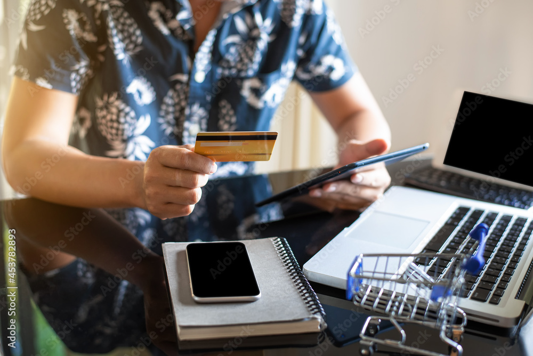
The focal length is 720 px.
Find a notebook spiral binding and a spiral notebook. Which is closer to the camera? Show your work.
Notebook spiral binding: pixel (298, 276), depth ≈ 70.6 cm
Spiral notebook: pixel (247, 317), depth ≈ 64.2 cm
Compare the depths: 64.2 < 70.6
Answer: spiral notebook
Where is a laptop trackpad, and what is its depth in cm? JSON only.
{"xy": [389, 229], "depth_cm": 83.2}
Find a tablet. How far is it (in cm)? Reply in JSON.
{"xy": [345, 173], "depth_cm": 86.8}
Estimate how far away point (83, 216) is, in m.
0.88
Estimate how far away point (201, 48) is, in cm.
105.5
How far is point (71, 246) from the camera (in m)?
0.80
